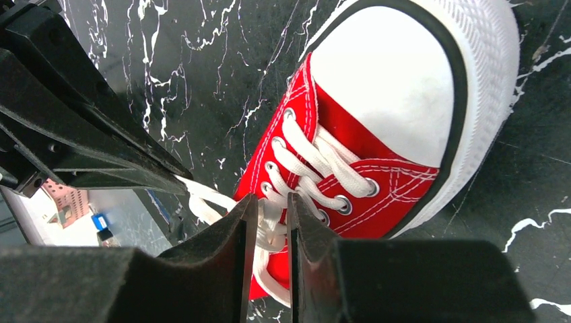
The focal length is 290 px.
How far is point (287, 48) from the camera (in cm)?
17.5
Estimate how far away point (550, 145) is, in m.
0.110
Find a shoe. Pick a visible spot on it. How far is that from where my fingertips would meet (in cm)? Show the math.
Where the fingertips would meet: pixel (270, 199), depth ≈ 14.9 cm
Shoe: pixel (391, 114), depth ≈ 10.2 cm
Ahead = object depth − fingertip depth = 10.2 − 14.9 = -4.7 cm
Right of the fingertips ≈ 4.5 cm
Down from the fingertips ≈ -3.5 cm
Distance = √(ahead² + right² + down²) = √((-4.7)² + 4.5² + (-3.5)²) = 7.4 cm
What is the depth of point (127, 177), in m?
0.197
